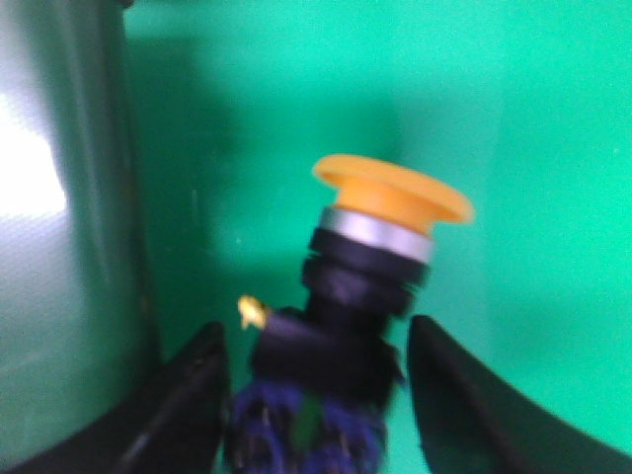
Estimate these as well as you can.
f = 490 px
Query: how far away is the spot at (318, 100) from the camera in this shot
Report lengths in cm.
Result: approximately 15.8cm
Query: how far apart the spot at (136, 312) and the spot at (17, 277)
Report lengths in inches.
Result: approximately 0.8in
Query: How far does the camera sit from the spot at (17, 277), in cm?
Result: approximately 8.6cm
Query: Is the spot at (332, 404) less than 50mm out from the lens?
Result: no
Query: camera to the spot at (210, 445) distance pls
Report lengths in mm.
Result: approximately 99mm
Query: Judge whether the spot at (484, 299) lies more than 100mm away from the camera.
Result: yes
